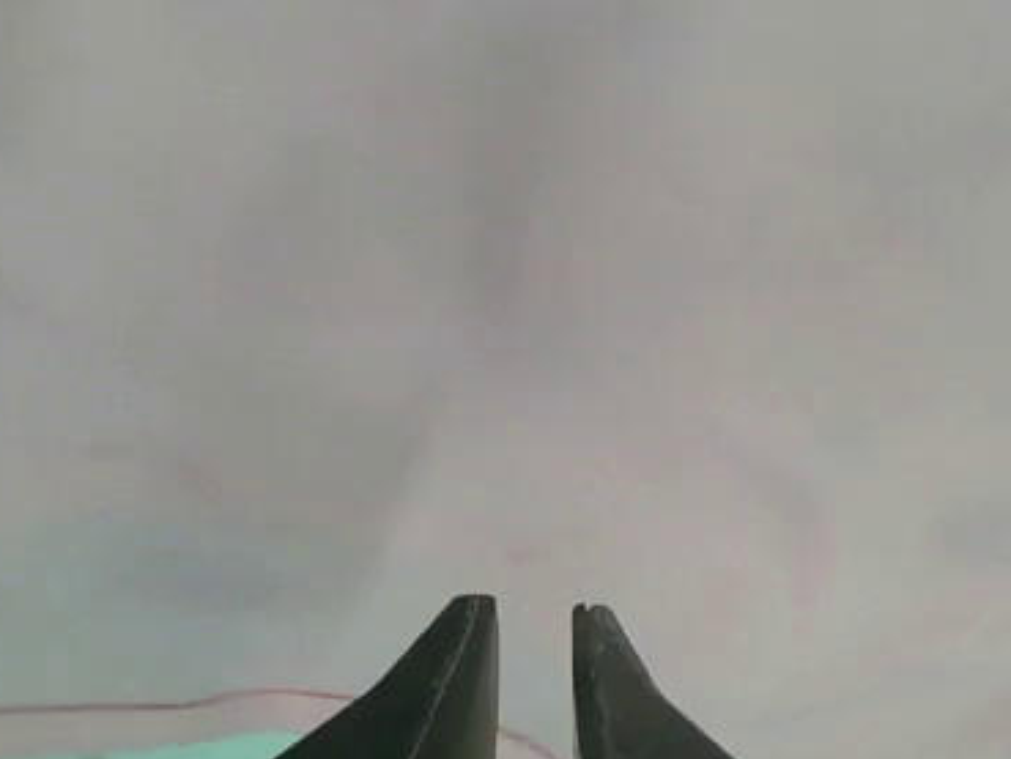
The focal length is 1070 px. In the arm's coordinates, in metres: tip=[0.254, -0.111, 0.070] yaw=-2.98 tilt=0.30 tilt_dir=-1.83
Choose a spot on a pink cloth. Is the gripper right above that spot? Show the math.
Pink cloth: pixel (837, 228)
Spot straight below the gripper: (500, 401)
Error right in the image ≈ 0.061 m
Error up in the image ≈ 0.031 m
Image right, in the arm's axes = (cos(yaw), sin(yaw)) = (cos(-2.98), sin(-2.98)) = (-0.987, -0.161)
Image up, in the arm's axes = (-sin(yaw), cos(yaw)) = (0.161, -0.987)
Move = error right × image right + error up × image up = 0.061 × (-0.987, -0.161) + 0.031 × (0.161, -0.987) = (-0.055, -0.040) m
New position = tip + move = (0.254, -0.111) + (-0.055, -0.040) = (0.199, -0.151) m
Length of the move = √((-0.055)² + (-0.040)²) = 0.068 m
Lined up (within 0.02 m)? 0.068 ≥ 0.02, so no
